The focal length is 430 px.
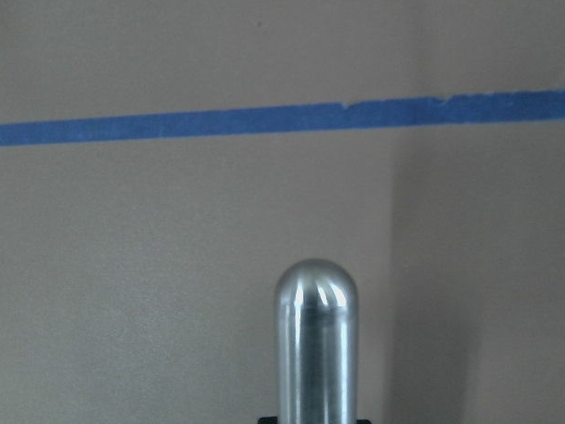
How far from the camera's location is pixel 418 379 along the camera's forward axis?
0.175 metres

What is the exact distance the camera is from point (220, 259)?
18.3 centimetres

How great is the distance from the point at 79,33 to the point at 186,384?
0.163 m

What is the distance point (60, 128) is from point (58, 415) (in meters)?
0.159

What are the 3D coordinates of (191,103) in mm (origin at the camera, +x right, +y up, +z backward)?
(-36, 43, -168)

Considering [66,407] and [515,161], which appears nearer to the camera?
[515,161]

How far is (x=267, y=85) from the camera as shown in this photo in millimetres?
159

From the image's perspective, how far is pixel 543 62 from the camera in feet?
0.443

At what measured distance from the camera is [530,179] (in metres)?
0.145

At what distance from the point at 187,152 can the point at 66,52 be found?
0.214 ft

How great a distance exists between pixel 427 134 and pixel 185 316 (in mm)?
130

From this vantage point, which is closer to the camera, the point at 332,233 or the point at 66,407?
the point at 332,233

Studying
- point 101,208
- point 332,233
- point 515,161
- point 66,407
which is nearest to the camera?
point 515,161

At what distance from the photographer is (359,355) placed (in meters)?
0.179

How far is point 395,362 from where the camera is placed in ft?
0.575

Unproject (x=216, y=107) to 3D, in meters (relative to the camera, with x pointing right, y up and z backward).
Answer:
(-0.026, 0.040, -0.166)

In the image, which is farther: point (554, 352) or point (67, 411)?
point (67, 411)

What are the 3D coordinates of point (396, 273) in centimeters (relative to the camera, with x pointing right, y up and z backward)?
(4.4, -2.4, -16.5)

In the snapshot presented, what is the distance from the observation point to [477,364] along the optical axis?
167 mm

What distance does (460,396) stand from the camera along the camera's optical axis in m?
0.172

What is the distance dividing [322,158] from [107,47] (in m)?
0.097

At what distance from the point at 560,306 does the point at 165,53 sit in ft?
0.572

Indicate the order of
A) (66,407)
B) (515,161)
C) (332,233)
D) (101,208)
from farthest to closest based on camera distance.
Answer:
1. (66,407)
2. (101,208)
3. (332,233)
4. (515,161)
